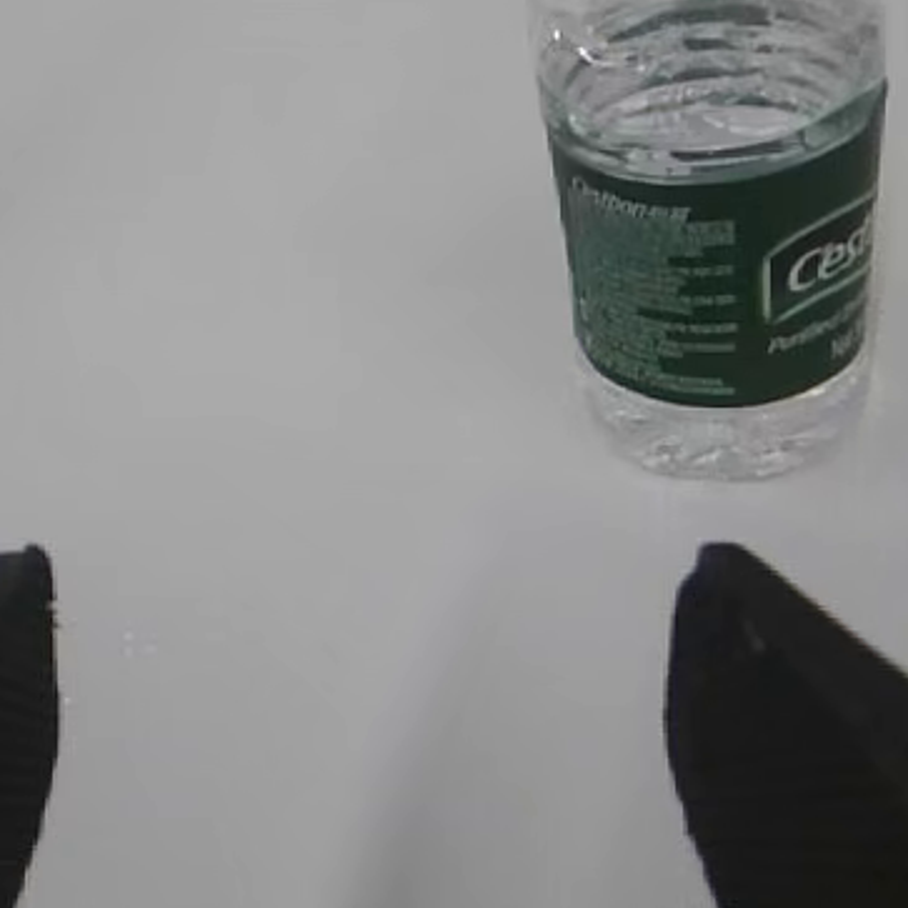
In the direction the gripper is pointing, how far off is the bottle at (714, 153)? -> 10 cm
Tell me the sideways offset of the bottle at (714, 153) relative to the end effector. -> right 6 cm
